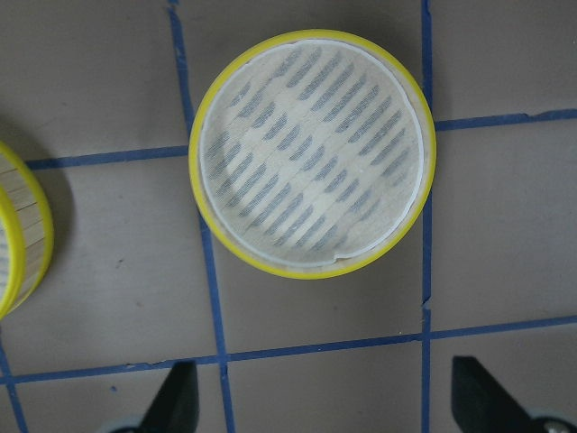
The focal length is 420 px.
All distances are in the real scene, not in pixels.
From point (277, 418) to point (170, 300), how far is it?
0.195 metres

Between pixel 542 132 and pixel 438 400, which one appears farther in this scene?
pixel 438 400

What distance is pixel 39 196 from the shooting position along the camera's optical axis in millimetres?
416

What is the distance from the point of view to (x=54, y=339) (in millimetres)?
466

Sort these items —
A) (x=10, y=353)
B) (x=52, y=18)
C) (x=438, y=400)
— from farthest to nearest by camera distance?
(x=438, y=400), (x=10, y=353), (x=52, y=18)

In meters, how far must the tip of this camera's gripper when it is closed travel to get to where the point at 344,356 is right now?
0.349

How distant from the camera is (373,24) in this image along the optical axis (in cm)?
40.0

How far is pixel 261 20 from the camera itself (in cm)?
39.6

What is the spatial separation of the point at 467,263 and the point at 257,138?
27.0cm

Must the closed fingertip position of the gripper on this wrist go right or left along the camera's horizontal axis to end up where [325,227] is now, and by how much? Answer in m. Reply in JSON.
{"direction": "right", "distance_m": 0.024}

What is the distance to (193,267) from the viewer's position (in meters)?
0.453

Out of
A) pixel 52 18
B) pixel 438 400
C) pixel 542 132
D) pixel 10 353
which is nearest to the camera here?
pixel 52 18

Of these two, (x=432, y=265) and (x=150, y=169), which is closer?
(x=150, y=169)

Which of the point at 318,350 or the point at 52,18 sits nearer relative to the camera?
the point at 52,18

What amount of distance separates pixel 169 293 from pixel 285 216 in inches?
6.22

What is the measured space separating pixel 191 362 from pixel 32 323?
178mm

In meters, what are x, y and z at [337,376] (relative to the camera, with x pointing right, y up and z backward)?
(0.056, -0.189, -0.495)

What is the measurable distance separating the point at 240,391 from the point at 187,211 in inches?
8.83

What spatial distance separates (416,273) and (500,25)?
0.867 ft

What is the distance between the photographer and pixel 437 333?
1.595 ft

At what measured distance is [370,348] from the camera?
48.7cm

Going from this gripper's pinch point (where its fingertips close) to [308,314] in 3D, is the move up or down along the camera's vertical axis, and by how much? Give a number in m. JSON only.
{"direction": "down", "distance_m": 0.053}

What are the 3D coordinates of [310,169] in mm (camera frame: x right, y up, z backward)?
(20, 46, -409)

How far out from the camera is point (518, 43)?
0.410 metres

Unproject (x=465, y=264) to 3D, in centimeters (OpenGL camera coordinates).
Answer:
(19.5, -5.4, -46.6)

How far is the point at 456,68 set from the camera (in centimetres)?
41.3

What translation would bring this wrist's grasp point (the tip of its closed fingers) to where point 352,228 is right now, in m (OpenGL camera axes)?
(0.051, 0.045, -0.263)
